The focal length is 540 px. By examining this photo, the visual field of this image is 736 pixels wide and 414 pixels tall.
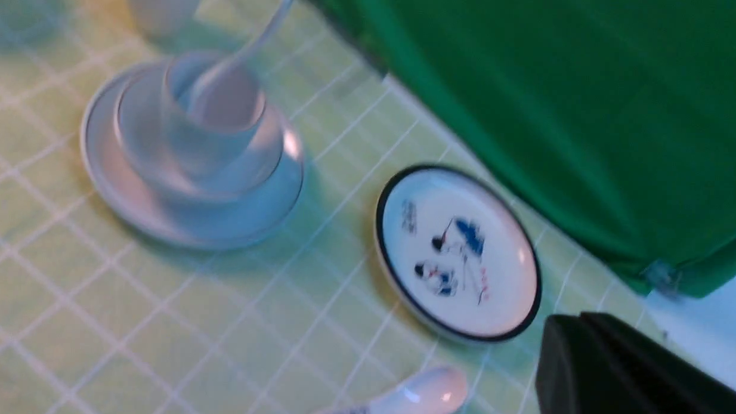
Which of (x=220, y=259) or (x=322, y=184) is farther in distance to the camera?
(x=322, y=184)

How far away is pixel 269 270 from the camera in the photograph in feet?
1.455

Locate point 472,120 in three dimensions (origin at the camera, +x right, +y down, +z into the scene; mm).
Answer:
(123, -102, 638)

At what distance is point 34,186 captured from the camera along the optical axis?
40.1cm

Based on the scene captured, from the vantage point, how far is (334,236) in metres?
0.488

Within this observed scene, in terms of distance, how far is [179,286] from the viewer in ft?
1.331

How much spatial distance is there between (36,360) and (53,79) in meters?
0.231

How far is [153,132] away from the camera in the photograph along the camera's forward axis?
1.398 ft

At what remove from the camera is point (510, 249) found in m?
0.559

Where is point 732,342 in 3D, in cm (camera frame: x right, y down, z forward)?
(45.0, 16.7, 65.8)

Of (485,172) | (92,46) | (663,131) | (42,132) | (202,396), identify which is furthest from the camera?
(485,172)

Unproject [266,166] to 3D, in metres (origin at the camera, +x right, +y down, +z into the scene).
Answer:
(-0.082, -0.033, 0.442)

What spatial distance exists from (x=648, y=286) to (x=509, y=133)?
0.798 ft

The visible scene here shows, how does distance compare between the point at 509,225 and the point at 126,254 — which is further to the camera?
the point at 509,225

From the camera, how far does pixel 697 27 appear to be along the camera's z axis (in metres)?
0.480

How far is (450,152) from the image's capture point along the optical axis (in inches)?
24.19

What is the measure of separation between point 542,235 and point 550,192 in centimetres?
5.7

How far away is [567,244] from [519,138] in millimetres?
134

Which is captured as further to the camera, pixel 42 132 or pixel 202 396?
pixel 42 132

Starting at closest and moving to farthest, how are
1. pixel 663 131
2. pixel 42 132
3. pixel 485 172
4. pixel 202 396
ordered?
pixel 202 396 < pixel 42 132 < pixel 663 131 < pixel 485 172

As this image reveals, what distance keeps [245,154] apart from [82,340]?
0.180 metres

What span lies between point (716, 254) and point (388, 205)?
1.223 feet

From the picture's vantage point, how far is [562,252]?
609 mm
